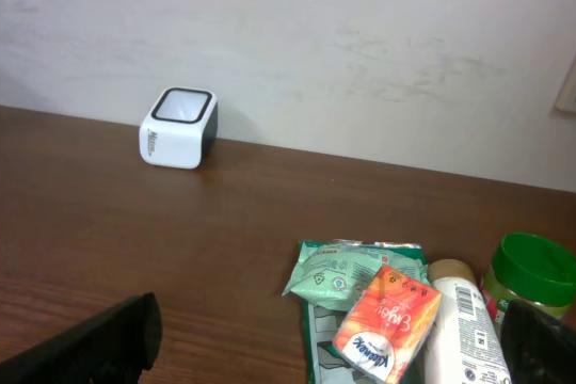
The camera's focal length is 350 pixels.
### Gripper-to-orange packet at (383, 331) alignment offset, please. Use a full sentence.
Move 1.7 inches right and 4.8 inches down to align with the orange packet at (383, 331).

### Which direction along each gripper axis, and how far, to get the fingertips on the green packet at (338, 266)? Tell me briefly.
Go 0.5 inches right, 4.7 inches down and 7.3 inches forward.

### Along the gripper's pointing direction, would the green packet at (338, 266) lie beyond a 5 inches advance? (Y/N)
Y

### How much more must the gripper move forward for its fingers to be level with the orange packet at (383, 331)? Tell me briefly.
The orange packet at (383, 331) is 4.3 inches ahead.

